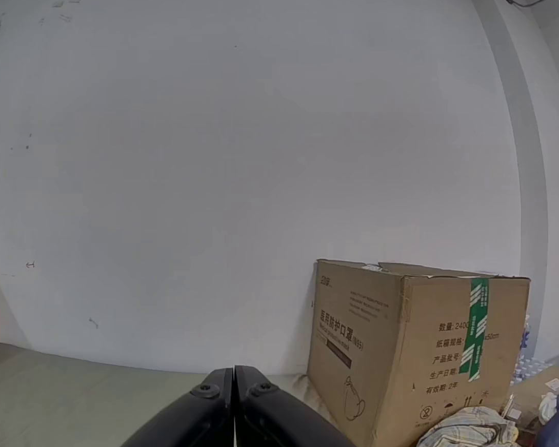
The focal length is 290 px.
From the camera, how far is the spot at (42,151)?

Approx. 39.1 inches.

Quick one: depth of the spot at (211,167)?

Approx. 45.0 inches.

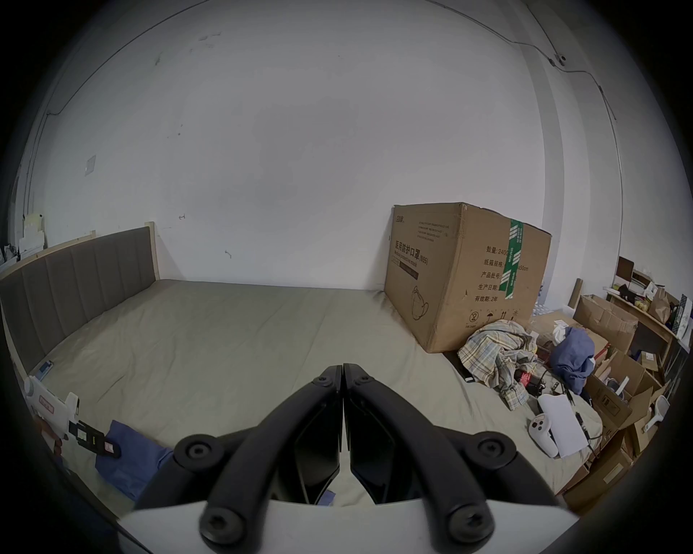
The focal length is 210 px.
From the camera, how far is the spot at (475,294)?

Approx. 23.0 inches.

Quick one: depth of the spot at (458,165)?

Approx. 39.9 inches.

